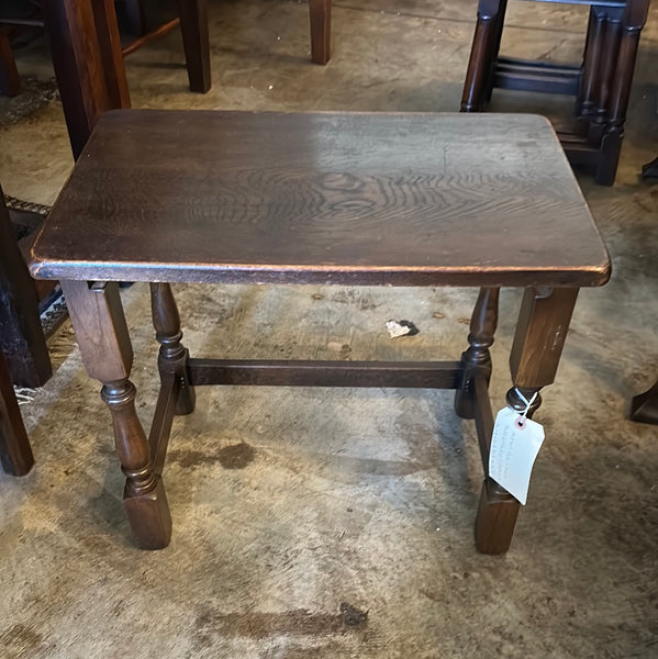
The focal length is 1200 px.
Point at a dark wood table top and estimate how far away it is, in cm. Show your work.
Location: (321, 202)
Opposite edges: (57, 202), (584, 202)
Size in the image = 584 - 57 = 527 px
Actual size ≈ 54.9 cm
Depth = focal length · actual size / size in the image = 1200 · 54.9 / 527 = 125.0 cm
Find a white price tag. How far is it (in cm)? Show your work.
Location: (514, 451)
Opposite edges: (512, 495), (515, 410)
Size in the image = √((515 - 512)² + (495 - 410)²) = 85 px
Actual size ≈ 9.4 cm
Depth = focal length · actual size / size in the image = 1200 · 9.4 / 85 = 132.7 cm
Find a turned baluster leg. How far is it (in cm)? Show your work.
Location: (121, 404)
Opposite edges: (84, 281), (158, 547)
Size in the image = √((158 - 84)² + (547 - 281)²) = 276 px
Actual size ≈ 29.9 cm
Depth = focal length · actual size / size in the image = 1200 · 29.9 / 276 = 130.0 cm
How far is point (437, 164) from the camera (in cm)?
131.8
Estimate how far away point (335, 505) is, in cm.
151.1
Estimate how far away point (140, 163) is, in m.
1.313
